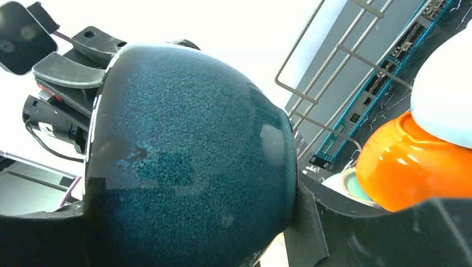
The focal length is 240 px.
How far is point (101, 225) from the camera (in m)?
0.068
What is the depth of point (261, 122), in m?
0.094
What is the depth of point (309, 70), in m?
0.681
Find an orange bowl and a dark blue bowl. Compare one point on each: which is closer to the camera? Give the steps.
Orange bowl: pixel (412, 167), depth ≈ 18.9 cm
Dark blue bowl: pixel (191, 172), depth ≈ 7.6 cm
Comparison: 7.6 < 18.9
Closer to the camera: dark blue bowl
